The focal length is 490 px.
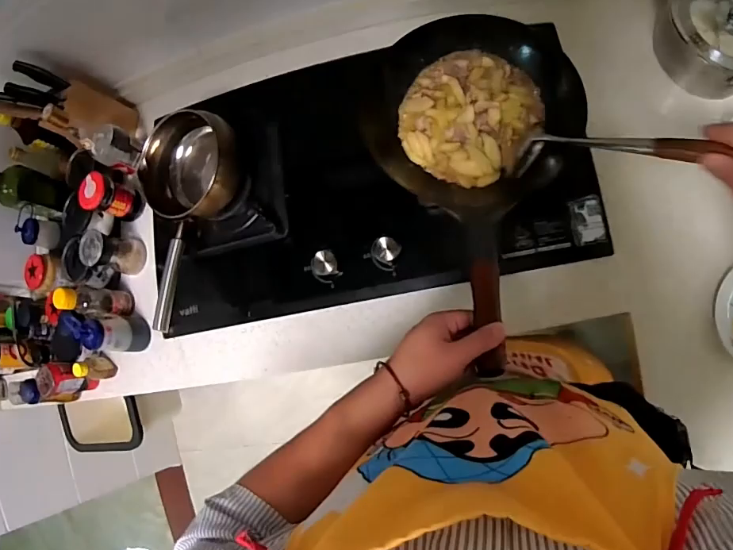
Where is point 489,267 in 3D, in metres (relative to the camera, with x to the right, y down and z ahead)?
(0.134, -0.008, 0.525)

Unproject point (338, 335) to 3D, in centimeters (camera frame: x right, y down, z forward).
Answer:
(-4.4, 9.5, 77.4)

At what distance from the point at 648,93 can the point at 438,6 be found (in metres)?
0.412

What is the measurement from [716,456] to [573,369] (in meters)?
0.355

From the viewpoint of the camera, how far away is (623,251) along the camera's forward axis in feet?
2.253

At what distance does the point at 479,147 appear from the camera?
65.5cm

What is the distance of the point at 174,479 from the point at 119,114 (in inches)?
59.96

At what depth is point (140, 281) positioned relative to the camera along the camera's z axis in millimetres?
894

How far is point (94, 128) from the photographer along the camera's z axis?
789mm

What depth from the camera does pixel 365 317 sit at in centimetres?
75.9

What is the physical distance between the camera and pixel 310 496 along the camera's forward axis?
0.414m

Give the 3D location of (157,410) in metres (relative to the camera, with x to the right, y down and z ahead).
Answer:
(-0.501, 0.302, 1.046)

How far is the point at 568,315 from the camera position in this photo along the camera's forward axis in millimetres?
695

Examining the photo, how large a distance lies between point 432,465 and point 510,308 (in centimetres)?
45.1

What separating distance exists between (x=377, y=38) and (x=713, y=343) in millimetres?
770

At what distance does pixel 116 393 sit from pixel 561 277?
0.859m

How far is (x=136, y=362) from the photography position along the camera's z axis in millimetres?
869

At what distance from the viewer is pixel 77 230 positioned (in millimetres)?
837
